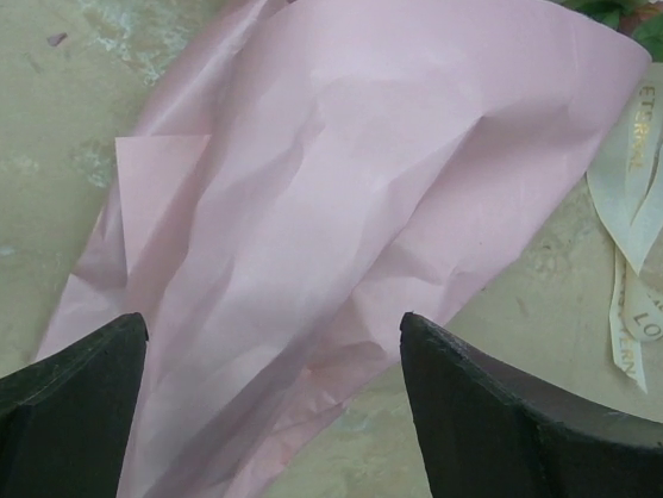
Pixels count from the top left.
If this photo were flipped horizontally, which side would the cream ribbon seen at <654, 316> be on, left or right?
Left
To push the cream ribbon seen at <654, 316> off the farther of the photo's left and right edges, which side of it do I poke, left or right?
Right
